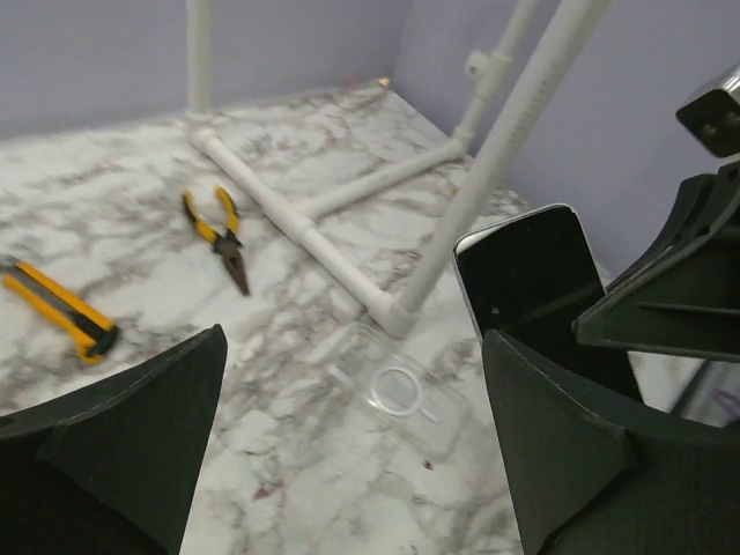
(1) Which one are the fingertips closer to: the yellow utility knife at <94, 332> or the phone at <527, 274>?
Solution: phone
